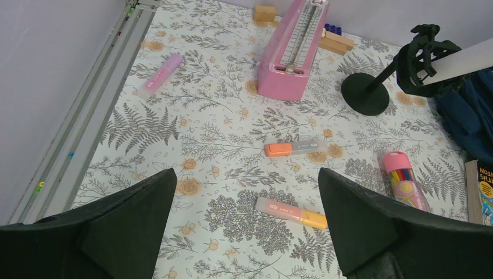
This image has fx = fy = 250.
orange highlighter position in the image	(x=293, y=147)
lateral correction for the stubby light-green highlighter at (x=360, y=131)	No stubby light-green highlighter in this image
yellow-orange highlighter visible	True
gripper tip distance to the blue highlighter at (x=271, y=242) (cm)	Not found
